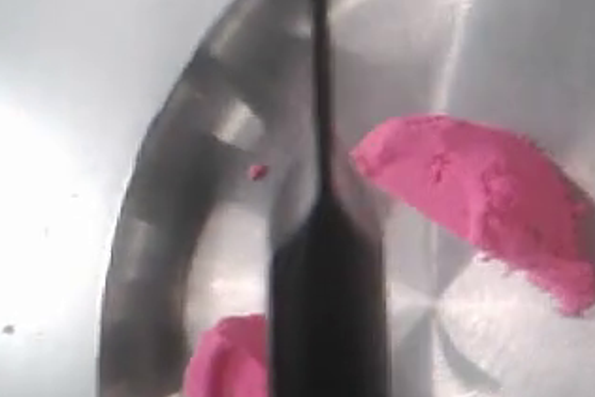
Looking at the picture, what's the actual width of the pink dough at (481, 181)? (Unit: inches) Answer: Approximately 1.3 in
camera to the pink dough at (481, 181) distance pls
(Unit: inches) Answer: Approximately 9.7 in
